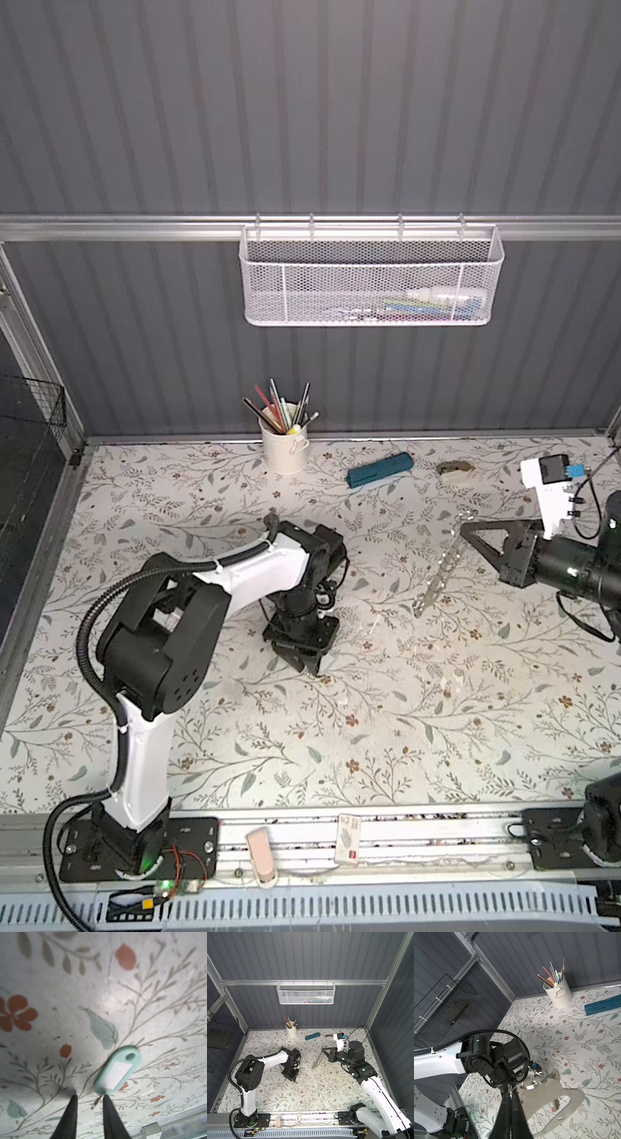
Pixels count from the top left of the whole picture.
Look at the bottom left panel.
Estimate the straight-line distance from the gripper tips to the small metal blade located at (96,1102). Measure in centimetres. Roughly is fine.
2 cm
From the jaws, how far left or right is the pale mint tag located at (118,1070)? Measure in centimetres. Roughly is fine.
right: 2 cm
